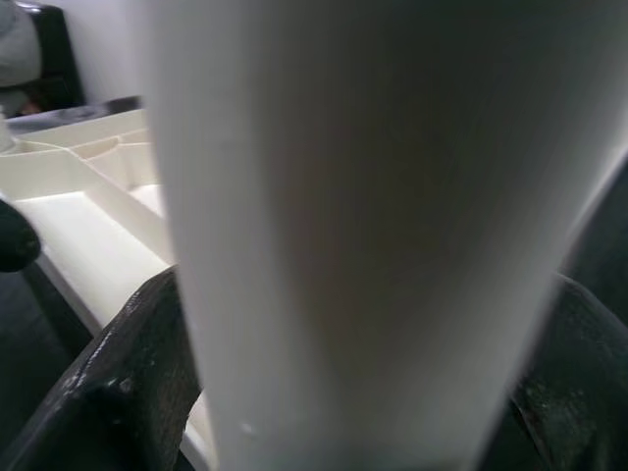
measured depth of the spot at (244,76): 8.5 centimeters
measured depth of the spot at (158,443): 6.3 centimeters
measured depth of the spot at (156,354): 6.3 centimeters
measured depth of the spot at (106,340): 6.7 centimeters
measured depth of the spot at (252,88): 8.4 centimeters
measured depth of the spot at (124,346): 6.2 centimeters
